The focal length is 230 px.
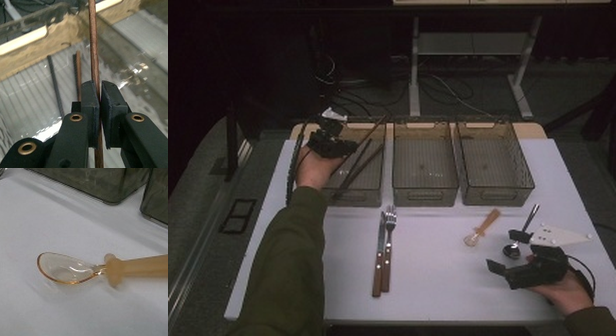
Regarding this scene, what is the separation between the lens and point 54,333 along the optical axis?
14.1 cm

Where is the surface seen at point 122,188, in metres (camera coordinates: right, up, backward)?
(0.035, 0.059, -0.232)

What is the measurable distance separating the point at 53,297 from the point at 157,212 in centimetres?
11.9

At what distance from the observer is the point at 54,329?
5.63 inches

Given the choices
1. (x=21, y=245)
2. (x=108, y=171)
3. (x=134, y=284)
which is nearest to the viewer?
(x=134, y=284)

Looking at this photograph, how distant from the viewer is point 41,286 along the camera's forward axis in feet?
0.55

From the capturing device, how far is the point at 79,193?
0.833 feet

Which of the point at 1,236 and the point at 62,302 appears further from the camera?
the point at 1,236

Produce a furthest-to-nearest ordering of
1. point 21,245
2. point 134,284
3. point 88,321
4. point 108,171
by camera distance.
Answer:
1. point 108,171
2. point 21,245
3. point 134,284
4. point 88,321

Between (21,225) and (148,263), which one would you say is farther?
(21,225)

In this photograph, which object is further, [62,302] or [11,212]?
[11,212]

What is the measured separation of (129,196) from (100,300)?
131 mm

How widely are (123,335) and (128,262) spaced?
0.05 m

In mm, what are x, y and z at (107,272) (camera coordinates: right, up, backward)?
(16, -15, -172)

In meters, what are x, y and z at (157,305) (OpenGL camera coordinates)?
(0.047, -0.035, -0.160)

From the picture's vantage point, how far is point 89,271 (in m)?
0.18

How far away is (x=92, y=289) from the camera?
16.6 cm

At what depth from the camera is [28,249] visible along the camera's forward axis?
0.634 ft

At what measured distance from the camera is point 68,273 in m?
0.17

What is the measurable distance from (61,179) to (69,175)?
15 mm

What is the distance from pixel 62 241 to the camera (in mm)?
201

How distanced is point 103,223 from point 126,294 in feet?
0.26

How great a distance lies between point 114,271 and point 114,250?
2.9 centimetres
